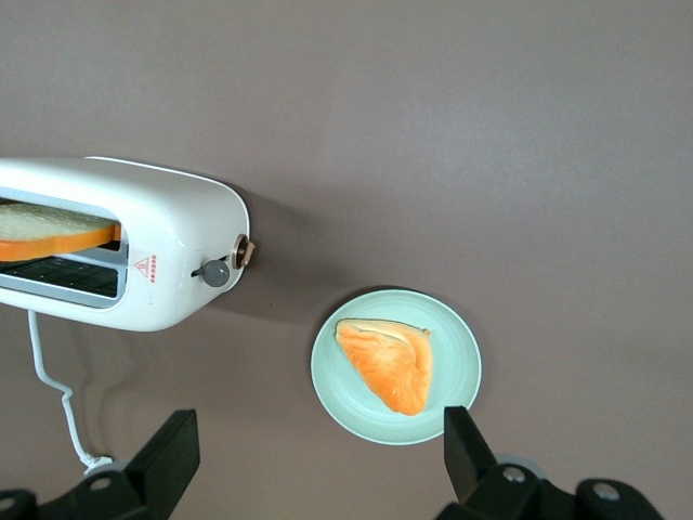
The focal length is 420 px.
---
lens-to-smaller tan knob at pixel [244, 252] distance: 45 cm
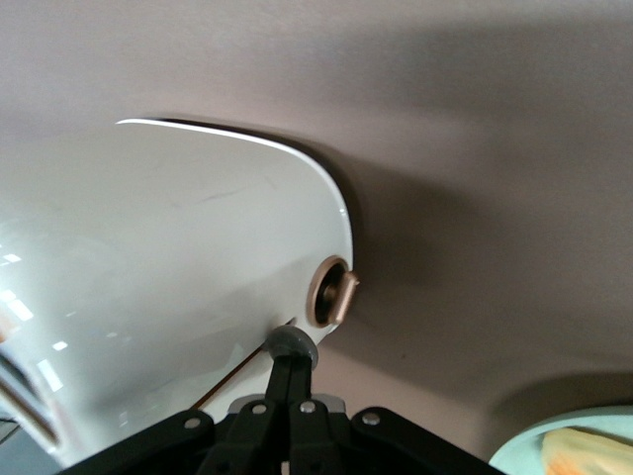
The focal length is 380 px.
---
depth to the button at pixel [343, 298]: 20 cm
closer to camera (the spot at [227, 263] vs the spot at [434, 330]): the spot at [227, 263]
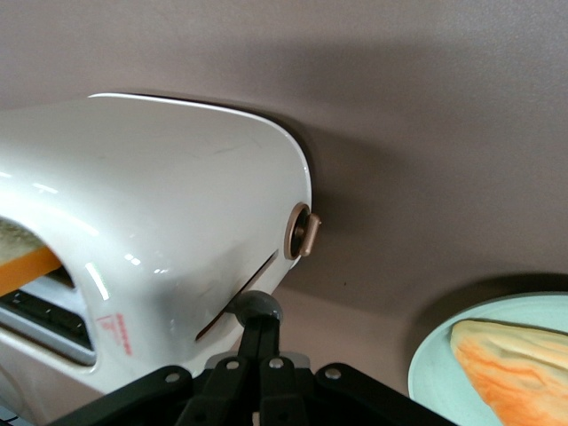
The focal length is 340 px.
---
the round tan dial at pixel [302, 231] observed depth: 23 cm
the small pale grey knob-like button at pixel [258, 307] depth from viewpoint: 16 cm
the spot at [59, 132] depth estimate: 18 cm
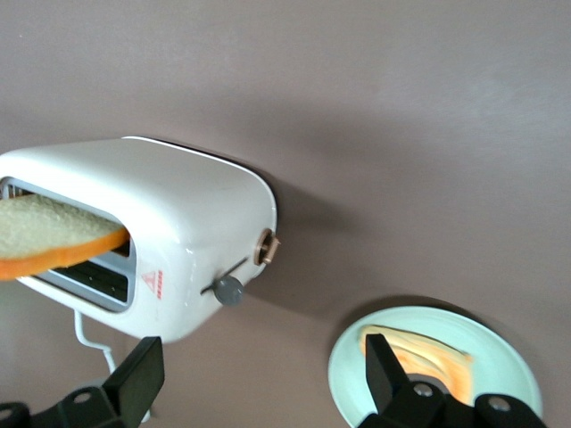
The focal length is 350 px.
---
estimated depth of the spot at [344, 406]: 40 cm
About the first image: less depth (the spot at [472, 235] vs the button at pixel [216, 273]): the button at pixel [216, 273]
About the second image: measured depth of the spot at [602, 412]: 18 cm
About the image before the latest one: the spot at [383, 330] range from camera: 29 cm
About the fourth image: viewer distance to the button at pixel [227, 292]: 26 cm
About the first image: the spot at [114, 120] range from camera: 48 cm
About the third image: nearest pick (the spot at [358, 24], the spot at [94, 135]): the spot at [94, 135]
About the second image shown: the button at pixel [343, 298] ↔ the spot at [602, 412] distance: 13 cm
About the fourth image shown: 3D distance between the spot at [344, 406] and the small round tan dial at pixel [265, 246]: 22 cm
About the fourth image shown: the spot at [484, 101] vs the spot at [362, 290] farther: the spot at [362, 290]
